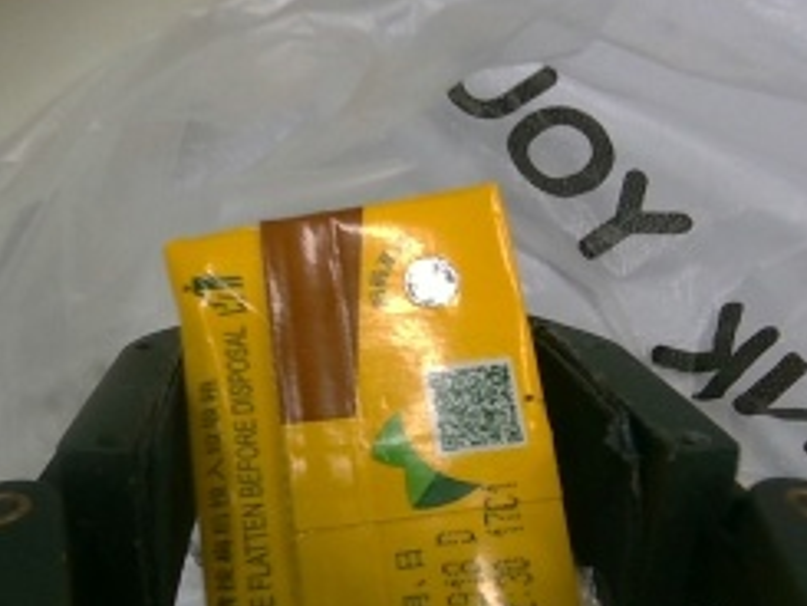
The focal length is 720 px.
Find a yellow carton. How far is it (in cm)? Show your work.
Pixel: (390, 587)
Edges: (202, 524), (553, 466)
Apparent size = √((553 − 202)² + (524 − 466)²) = 356 px
Physical size ≈ 3.6 cm
Depth = focal length × physical size ÷ apparent size = 720 × 3.6 ÷ 356 = 7.3 cm
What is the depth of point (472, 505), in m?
0.08
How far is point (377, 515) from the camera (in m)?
0.08
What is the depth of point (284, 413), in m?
0.07
